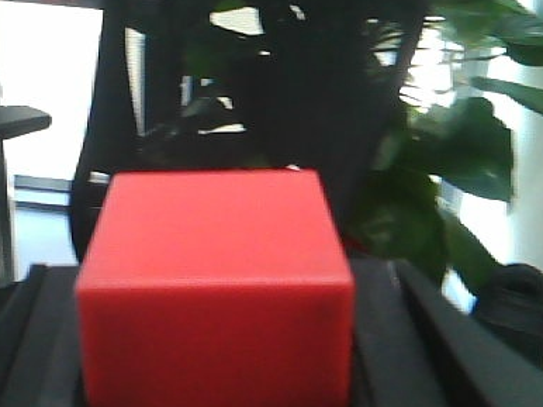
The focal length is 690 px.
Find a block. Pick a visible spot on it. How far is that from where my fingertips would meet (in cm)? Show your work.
Where the fingertips would meet: pixel (210, 290), depth ≈ 12.0 cm
Block: pixel (213, 340), depth ≈ 8.8 cm
Forward = object depth - fingertip depth = 8.8 - 12.0 = -3.2 cm
Right of the fingertips ≈ 0.0 cm
Down from the fingertips ≈ -0.2 cm
Straight-line distance = sqrt(forward^2 + right^2 + down^2) = sqrt((-3.2)^2 + 0.0^2 + (-0.2)^2) = 3.2 cm
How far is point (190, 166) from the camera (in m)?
1.03
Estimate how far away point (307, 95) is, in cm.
92.6
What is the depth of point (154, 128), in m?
1.03
